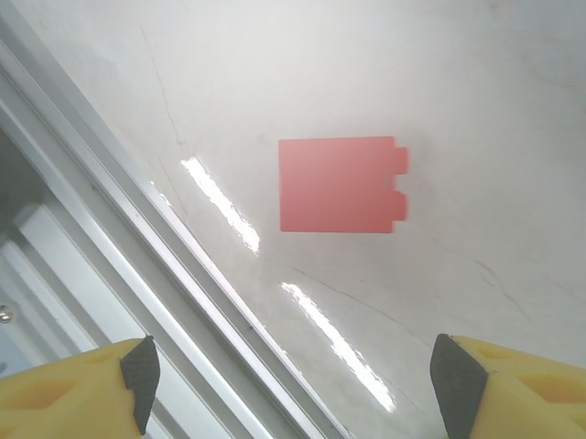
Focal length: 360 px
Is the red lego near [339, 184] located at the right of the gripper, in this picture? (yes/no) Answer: Yes
